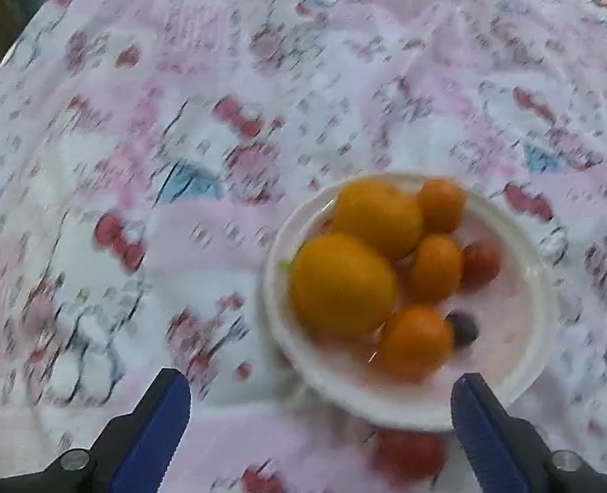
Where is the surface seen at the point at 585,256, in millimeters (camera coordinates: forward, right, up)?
(284, 234, -5)

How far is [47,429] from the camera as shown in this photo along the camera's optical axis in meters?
0.191

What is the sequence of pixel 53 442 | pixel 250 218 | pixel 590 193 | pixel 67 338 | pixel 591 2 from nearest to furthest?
pixel 53 442
pixel 67 338
pixel 250 218
pixel 590 193
pixel 591 2

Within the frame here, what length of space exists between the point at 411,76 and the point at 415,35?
0.099 meters

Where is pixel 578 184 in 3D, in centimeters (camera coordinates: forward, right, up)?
(33.0, 26.3, 6.3)

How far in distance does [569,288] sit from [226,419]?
0.870ft

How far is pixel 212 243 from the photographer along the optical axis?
0.274 m

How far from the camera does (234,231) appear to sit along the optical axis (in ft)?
0.926

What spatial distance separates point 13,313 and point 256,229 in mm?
190

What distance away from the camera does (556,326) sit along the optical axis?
0.230 m

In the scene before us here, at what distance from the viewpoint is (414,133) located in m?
0.355

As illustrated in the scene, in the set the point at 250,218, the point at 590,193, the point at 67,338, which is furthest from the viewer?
the point at 590,193

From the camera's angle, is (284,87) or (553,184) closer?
(553,184)

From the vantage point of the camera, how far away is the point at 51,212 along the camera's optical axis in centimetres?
27.0

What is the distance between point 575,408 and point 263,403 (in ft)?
0.687

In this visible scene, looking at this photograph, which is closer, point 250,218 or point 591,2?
point 250,218

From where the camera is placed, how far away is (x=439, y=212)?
27.8cm

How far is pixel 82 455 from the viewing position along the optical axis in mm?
71

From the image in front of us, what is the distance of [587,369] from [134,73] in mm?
480

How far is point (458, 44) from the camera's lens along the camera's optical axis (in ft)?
1.482

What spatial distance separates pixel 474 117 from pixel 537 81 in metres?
0.135

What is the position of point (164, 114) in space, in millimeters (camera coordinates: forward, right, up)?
(352, -128, 122)

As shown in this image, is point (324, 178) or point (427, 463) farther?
point (324, 178)
